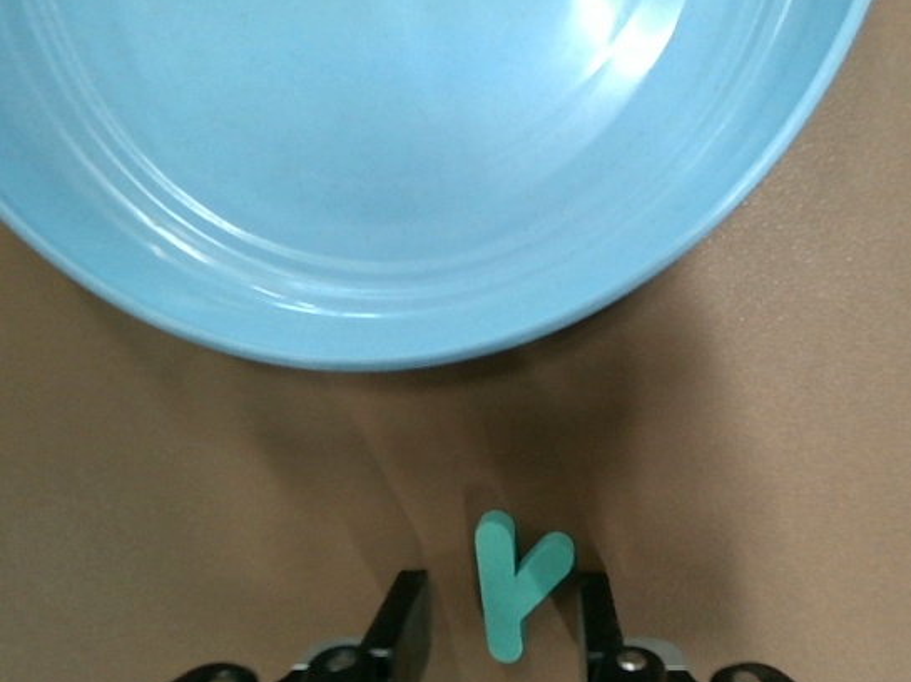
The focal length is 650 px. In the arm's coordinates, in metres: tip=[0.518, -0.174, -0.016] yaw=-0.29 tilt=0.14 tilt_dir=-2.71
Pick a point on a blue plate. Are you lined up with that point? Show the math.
Blue plate: pixel (358, 162)
Where the gripper would land: (499, 608)
Gap right in the image: about -0.026 m
Gap up in the image: about 0.109 m
Image right, in the arm's axes = (cos(yaw), sin(yaw)) = (cos(-0.29), sin(-0.29)) = (0.958, -0.286)
Image up, in the arm's axes = (-sin(yaw), cos(yaw)) = (0.286, 0.958)
Move = gap right * image right + gap up * image up = -0.026 * (0.958, -0.286) + 0.109 * (0.286, 0.958) = (0.006, 0.112) m
Target = tip + move = (0.518, -0.174) + (0.006, 0.112) = (0.524, -0.062) m
Length of the move = sqrt(0.006^2 + 0.112^2) = 0.112 m
Lined up (within 0.02 m)? 0.112 >= 0.02, so no
